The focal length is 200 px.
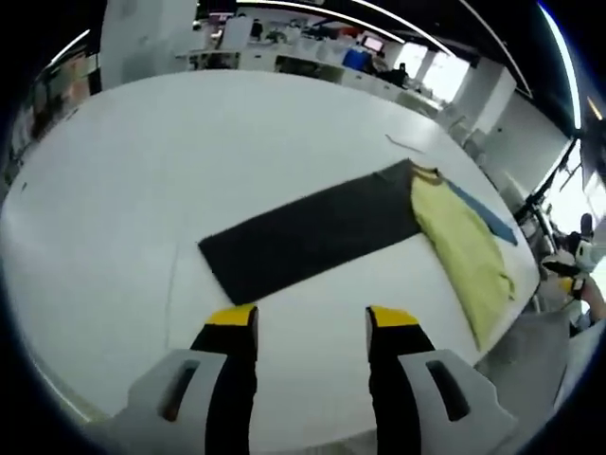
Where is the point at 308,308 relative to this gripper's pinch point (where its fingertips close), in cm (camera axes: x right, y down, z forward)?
(-0.1, 3.5, 6.5)

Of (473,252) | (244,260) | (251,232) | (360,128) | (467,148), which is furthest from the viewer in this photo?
(467,148)

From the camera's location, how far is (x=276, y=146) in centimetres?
35.0

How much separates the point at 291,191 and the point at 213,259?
0.14 meters

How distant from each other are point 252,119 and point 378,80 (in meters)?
2.30

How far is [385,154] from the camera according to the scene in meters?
0.45

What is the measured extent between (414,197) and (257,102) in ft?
1.53

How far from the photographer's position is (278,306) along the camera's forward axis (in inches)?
7.24

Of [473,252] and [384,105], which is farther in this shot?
[384,105]

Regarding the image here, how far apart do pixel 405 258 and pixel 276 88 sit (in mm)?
680

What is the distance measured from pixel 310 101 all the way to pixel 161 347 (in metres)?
0.69

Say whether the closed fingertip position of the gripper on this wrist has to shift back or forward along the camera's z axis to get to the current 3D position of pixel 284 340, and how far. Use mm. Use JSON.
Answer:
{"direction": "forward", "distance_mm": 39}

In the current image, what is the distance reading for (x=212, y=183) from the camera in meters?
0.26

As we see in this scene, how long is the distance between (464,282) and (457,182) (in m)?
0.42

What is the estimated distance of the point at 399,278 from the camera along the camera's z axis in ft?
0.79

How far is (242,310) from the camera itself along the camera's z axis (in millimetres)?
92

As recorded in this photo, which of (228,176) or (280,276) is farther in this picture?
(228,176)

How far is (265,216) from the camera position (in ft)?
0.80

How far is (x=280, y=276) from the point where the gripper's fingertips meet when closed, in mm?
83

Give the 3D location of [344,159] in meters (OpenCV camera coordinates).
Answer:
(0.064, -0.124, 0.377)

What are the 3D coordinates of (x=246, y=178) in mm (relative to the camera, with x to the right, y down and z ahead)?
(-95, -65, 279)

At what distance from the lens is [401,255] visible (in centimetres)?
26.4

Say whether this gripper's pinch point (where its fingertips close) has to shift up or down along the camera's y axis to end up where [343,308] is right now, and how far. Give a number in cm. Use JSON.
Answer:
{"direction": "down", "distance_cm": 4.0}

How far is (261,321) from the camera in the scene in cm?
17.0

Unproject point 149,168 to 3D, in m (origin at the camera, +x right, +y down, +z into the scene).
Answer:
(-0.269, -0.091, 0.243)

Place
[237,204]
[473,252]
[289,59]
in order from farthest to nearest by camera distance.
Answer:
1. [289,59]
2. [473,252]
3. [237,204]

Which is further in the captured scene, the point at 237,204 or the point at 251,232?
the point at 237,204
